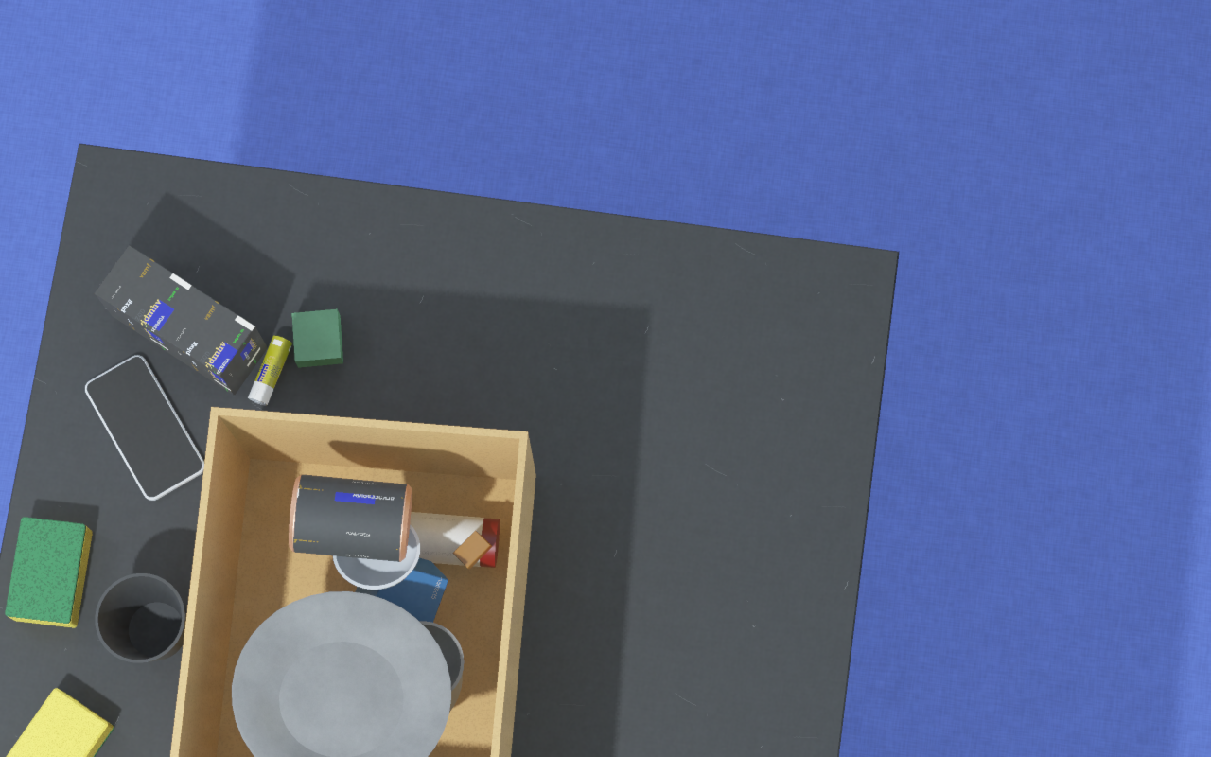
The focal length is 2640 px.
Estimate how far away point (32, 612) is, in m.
2.63
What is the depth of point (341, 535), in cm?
247.5
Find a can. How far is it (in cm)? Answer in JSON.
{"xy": [350, 518], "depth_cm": 247.3}
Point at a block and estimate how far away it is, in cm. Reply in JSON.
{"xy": [317, 338], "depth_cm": 270.5}
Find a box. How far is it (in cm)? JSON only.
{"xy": [182, 320], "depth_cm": 264.0}
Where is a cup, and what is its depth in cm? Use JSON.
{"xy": [141, 619], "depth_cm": 266.7}
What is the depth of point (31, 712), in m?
2.65
